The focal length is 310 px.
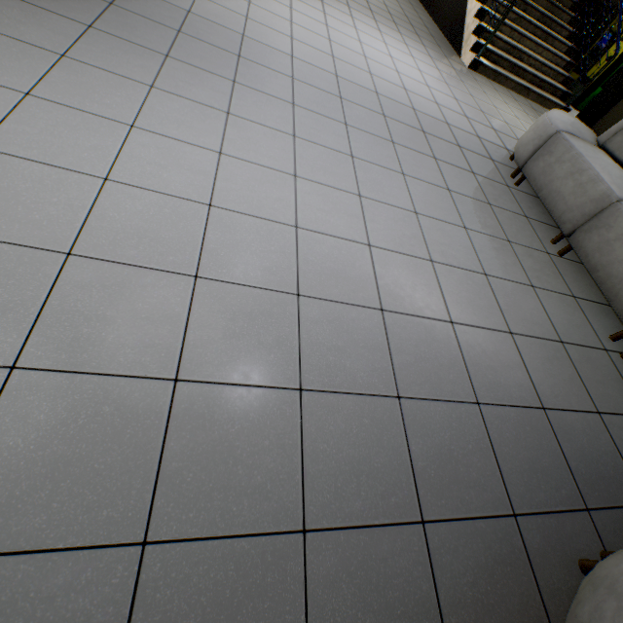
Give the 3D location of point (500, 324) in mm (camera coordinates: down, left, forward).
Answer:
(89, -1276, 2100)

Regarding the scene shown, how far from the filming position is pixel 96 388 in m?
1.08

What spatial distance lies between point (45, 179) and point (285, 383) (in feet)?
4.74

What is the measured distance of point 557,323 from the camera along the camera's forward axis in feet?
7.74

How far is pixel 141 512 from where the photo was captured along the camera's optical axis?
0.95 m

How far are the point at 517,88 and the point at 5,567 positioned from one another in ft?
29.4

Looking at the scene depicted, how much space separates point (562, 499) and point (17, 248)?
2.69m

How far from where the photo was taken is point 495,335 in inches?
79.6

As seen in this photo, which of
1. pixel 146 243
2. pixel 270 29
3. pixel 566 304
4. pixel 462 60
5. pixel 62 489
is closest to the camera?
pixel 62 489

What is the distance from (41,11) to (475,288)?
3.51 metres

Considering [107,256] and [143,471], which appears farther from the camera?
[107,256]

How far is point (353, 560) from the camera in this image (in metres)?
1.09

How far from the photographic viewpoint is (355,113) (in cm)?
304

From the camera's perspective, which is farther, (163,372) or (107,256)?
(107,256)

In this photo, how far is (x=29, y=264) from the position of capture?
122 cm

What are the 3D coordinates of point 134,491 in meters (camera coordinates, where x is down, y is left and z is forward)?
(0.56, 0.55, 0.97)

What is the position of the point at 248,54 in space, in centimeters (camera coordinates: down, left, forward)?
(-238, 58, 288)

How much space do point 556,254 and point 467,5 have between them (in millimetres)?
6415

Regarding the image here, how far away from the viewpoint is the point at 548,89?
6555mm

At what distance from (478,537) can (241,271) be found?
1566mm

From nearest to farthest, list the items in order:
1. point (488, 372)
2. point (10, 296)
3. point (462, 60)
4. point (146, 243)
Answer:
point (10, 296) < point (146, 243) < point (488, 372) < point (462, 60)

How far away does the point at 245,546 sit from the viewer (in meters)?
1.00

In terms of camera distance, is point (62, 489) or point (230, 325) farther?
point (230, 325)
